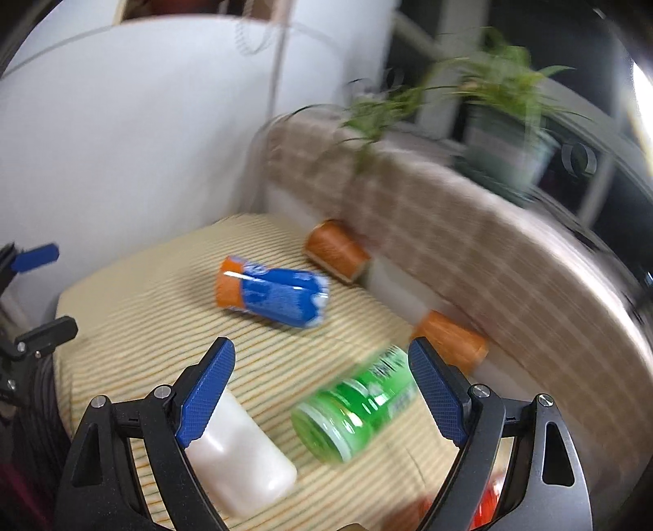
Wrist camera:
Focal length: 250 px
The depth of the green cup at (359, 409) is 6.8 in.
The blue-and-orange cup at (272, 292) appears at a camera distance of 10.4 in.
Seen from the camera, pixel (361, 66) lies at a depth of 17.8 in.
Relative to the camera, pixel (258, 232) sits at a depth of 17.4 in.
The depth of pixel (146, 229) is 15.2 in.
